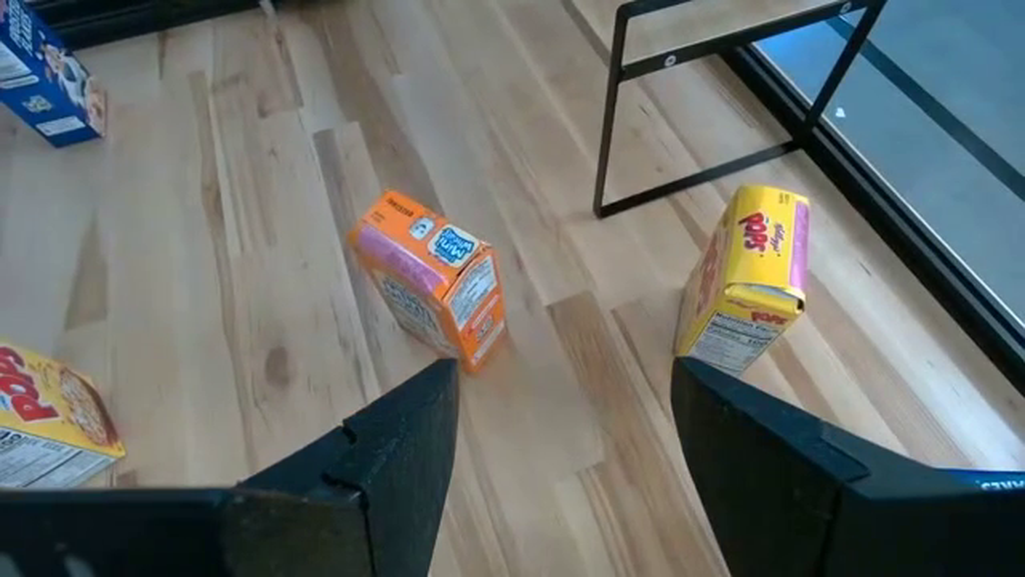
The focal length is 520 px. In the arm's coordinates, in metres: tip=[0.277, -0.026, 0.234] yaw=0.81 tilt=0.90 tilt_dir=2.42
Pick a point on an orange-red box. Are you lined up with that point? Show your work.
Orange-red box: pixel (430, 281)
Spot straight below the gripper: (558, 524)
Error right in the picture ≈ -0.063 m
Error up in the picture ≈ 0.100 m
Picture right, in the arm's axes = (cos(yaw), sin(yaw)) = (cos(0.81), sin(0.81)) = (0.689, 0.724)
Picture up, in the arm's axes = (-sin(yaw), cos(yaw)) = (-0.724, 0.689)
Move = error right × picture right + error up × picture up = -0.063 × (0.689, 0.724) + 0.100 × (-0.724, 0.689) = (-0.116, 0.023) m
New position = tip + move = (0.277, -0.026) + (-0.116, 0.023) = (0.161, -0.003) m
Length of the move = √((-0.116)² + 0.023²) = 0.118 m
Lined up (within 0.02 m)? 0.118 ≥ 0.02, so no
